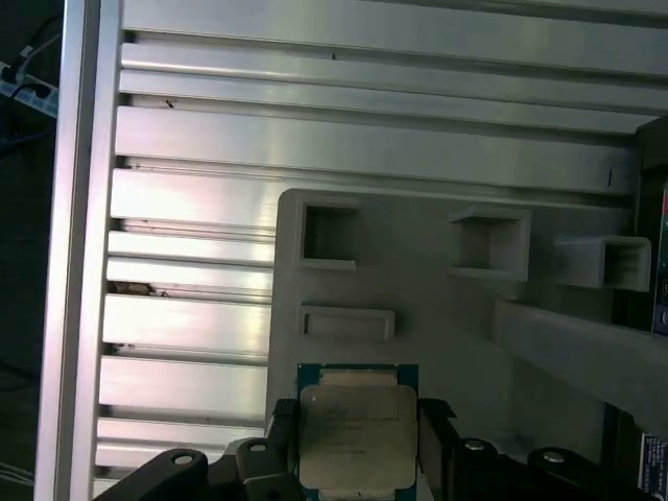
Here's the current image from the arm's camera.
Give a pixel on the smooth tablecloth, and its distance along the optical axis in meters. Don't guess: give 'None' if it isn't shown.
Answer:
None
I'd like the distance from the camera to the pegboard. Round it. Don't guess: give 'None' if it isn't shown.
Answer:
None
Find the grey fixture tray and give the pixel. Don't guess: give 'None' if it isn't shown.
Answer:
(x=418, y=304)
Guess how far the cpu is from the lens. Round it. Don't guess: give 'None' if it isn't shown.
Answer:
0.15 m
how far away is point (x=308, y=484) from the camera in this shot
Round it.
Answer:
0.15 m
